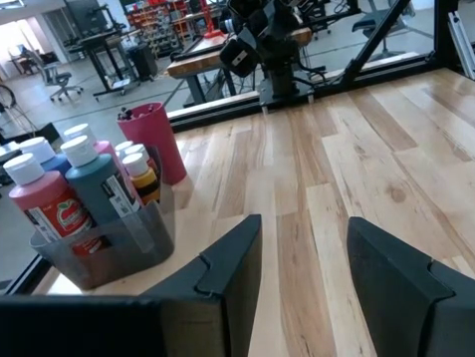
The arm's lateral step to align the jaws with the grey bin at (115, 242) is 19 cm to the left.
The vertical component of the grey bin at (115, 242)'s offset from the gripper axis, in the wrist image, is 13 cm down.
